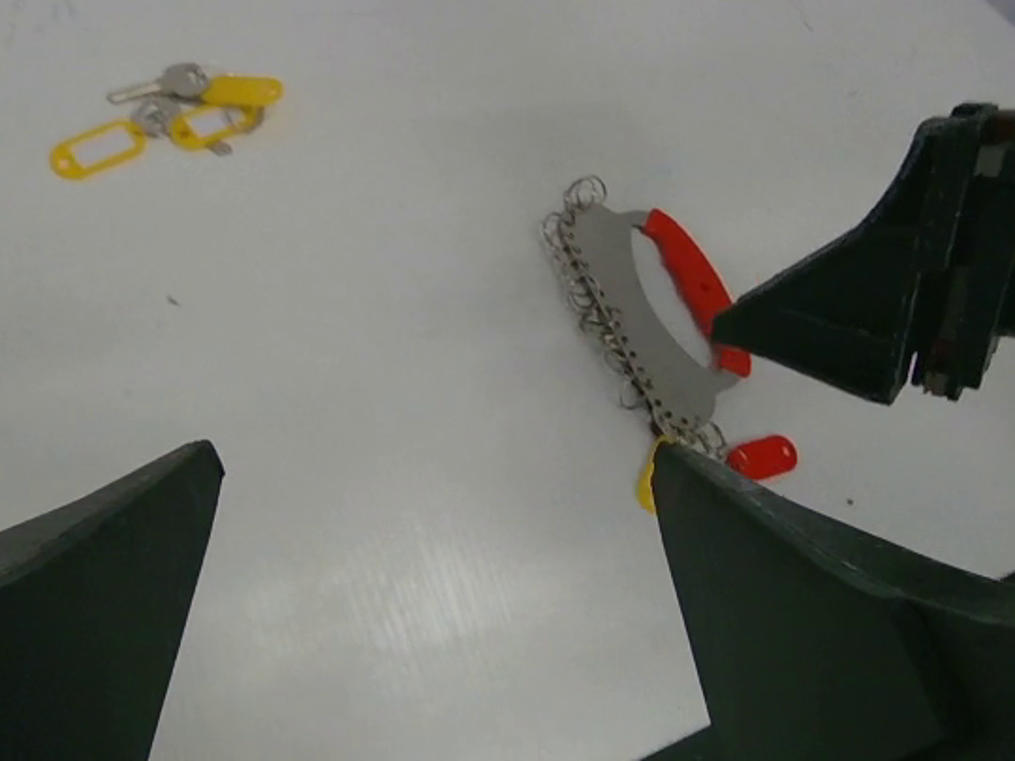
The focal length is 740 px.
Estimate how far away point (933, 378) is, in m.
0.266
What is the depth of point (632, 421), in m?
0.404
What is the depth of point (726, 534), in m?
0.111
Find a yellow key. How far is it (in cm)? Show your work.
Position in the image: (111, 143)
Endpoints: (54, 167), (143, 132)
Size in the image = √((143 − 54)² + (167 − 132)²) = 96 px
Physical size ≈ 4.8 cm
Depth = focal length × physical size / size in the image = 740 × 4.8 / 96 = 37.0 cm
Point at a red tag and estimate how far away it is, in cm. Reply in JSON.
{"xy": [767, 457], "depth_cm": 41.5}
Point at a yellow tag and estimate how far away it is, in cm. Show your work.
Position in the image: (230, 91)
Endpoints: (207, 90), (283, 93)
Size in the image = √((283 − 207)² + (93 − 90)²) = 76 px
Physical size ≈ 4.2 cm
Depth = focal length × physical size / size in the image = 740 × 4.2 / 76 = 40.9 cm
